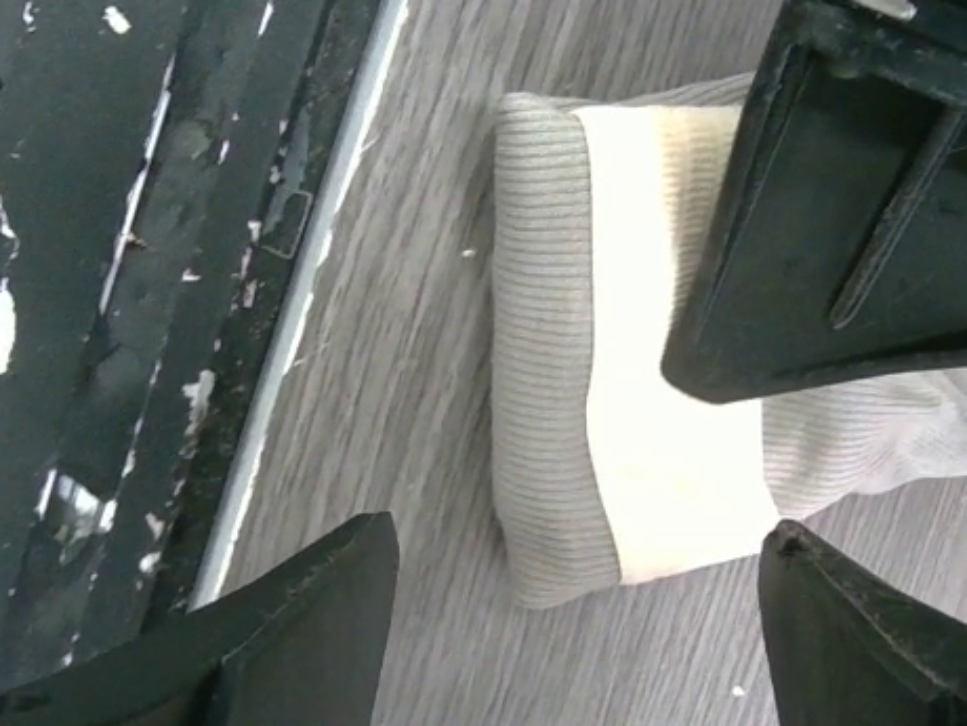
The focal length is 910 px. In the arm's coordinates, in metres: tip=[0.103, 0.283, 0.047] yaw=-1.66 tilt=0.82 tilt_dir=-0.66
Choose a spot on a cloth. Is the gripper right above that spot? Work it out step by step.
Cloth: pixel (652, 478)
Going straight down, the gripper lands at: (501, 497)
Error right in the picture: about 0.024 m
Error up in the picture: about 0.003 m
Picture right, in the arm's axes = (cos(yaw), sin(yaw)) = (cos(-1.66), sin(-1.66)) = (-0.089, -0.996)
Picture up, in the arm's axes = (-sin(yaw), cos(yaw)) = (0.996, -0.089)
Move = error right * picture right + error up * picture up = 0.024 * (-0.089, -0.996) + 0.003 * (0.996, -0.089) = (0.001, -0.024) m
New position = tip + move = (0.103, 0.283) + (0.001, -0.024) = (0.104, 0.259) m
Length of the move = sqrt(0.001^2 + (-0.024)^2) = 0.024 m
Lined up (within 0.02 m)? 0.024 >= 0.02, so no
